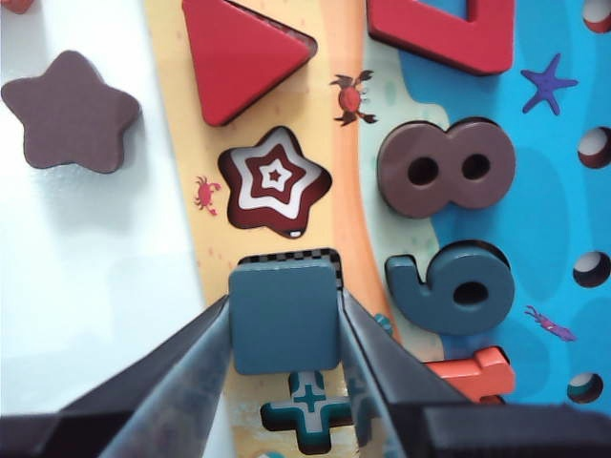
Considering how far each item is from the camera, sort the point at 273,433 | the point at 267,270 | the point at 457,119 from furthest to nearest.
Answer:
the point at 273,433, the point at 457,119, the point at 267,270

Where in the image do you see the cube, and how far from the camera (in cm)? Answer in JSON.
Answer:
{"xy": [285, 319], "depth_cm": 11.2}

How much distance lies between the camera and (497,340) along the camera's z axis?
154 mm

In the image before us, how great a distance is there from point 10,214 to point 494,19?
0.157 meters

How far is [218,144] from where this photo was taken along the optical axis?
137mm

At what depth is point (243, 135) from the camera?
13.6cm

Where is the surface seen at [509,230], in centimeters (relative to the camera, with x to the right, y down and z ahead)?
(6.5, 0.1, 14.3)

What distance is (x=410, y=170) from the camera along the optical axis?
135 mm

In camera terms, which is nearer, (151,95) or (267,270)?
(267,270)

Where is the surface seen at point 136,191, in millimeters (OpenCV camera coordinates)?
(-57, -12, 143)

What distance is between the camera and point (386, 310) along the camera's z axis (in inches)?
5.97

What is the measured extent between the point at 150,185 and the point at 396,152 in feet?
0.262

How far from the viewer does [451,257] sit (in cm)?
14.0

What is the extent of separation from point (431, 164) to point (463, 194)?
13mm

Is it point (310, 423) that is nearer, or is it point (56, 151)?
point (56, 151)

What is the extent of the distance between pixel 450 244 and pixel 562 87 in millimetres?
58

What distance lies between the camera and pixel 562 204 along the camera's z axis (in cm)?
14.1

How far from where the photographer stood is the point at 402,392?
6.3 cm
